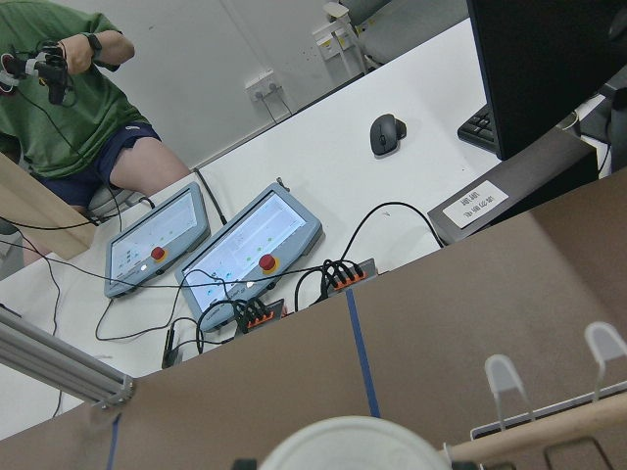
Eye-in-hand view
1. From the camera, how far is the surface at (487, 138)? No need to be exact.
Approx. 0.79 m.
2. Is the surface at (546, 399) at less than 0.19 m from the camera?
No.
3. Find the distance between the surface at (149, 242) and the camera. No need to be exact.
Approx. 1.10 m.
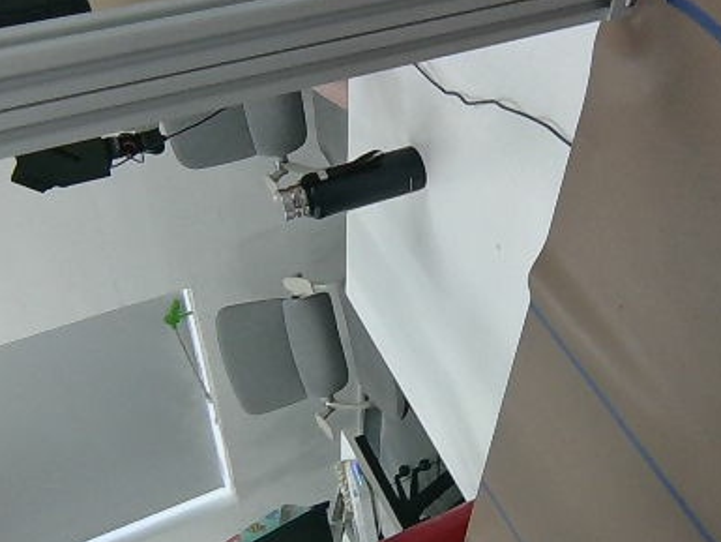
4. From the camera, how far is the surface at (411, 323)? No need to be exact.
Approx. 1.60 m.
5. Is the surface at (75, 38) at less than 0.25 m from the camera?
No.
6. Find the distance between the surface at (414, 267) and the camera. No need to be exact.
Approx. 1.49 m.
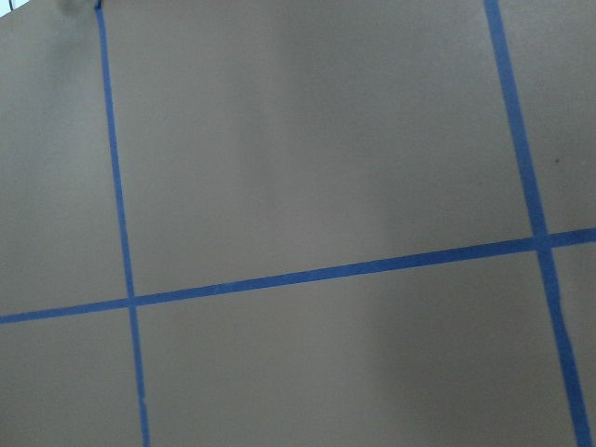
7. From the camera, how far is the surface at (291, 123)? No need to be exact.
Approx. 0.40 m.
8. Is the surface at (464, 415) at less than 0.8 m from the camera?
Yes.
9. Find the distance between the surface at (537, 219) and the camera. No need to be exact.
Approx. 0.31 m.
